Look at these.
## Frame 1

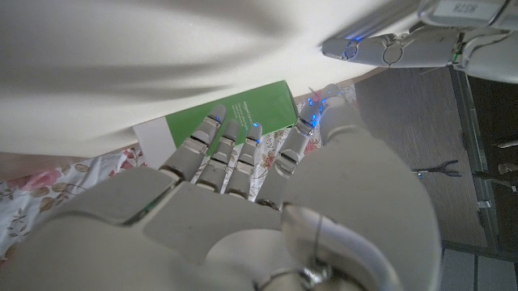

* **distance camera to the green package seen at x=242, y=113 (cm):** 24
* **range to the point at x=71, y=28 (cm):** 7
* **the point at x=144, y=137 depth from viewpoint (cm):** 21
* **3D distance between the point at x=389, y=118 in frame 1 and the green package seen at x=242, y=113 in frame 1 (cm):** 196
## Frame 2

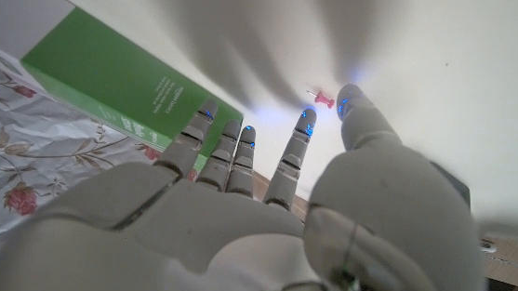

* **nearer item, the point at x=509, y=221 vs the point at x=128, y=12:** point at x=128, y=12
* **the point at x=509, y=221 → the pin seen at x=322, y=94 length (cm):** 25
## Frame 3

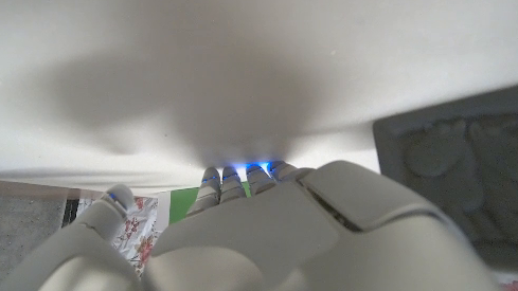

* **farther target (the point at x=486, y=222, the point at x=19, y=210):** point at x=19, y=210
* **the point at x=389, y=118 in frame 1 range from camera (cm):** 173
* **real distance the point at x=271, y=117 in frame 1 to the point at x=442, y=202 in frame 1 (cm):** 218
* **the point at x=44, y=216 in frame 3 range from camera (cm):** 90
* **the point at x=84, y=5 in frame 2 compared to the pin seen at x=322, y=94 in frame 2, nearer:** pin seen at x=322, y=94 in frame 2
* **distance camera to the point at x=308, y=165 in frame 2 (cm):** 28
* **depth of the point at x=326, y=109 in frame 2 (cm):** 17
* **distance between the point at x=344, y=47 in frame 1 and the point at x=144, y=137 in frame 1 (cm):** 22
